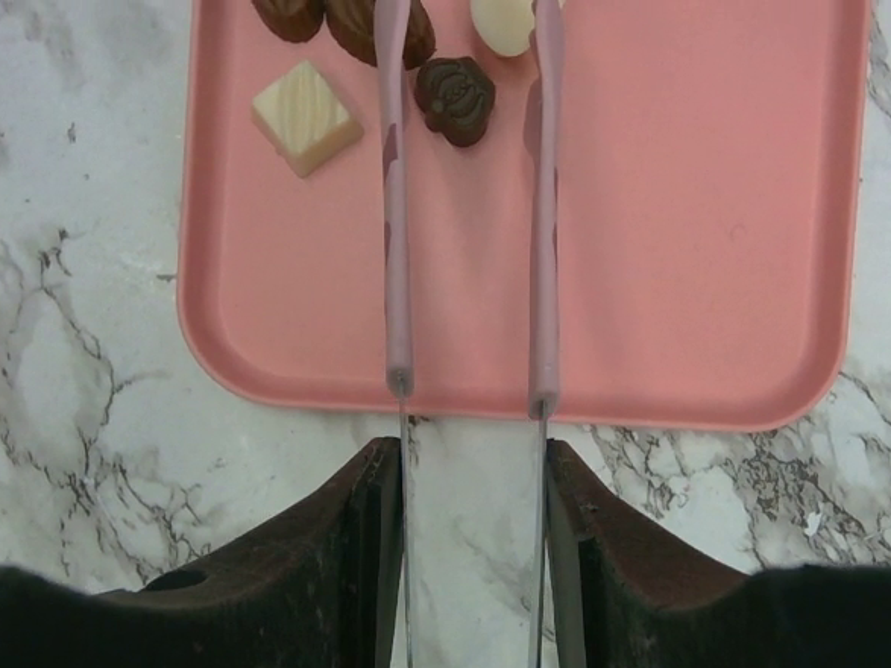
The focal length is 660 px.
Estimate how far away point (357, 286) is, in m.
0.221
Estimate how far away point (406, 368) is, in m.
0.140
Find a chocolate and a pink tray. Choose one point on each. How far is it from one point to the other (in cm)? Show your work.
Chocolate: pixel (454, 91), depth ≈ 20.8 cm
Pink tray: pixel (714, 87), depth ≈ 22.8 cm
Difference in the image plane ≈ 8.9 cm
Depth difference = 22.8 - 20.8 = 2.0 cm
Straight-line distance = sqrt(difference in the image plane^2 + depth difference^2) = sqrt(8.9^2 + 2.0^2) = 9.1 cm
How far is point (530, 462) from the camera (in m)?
0.230
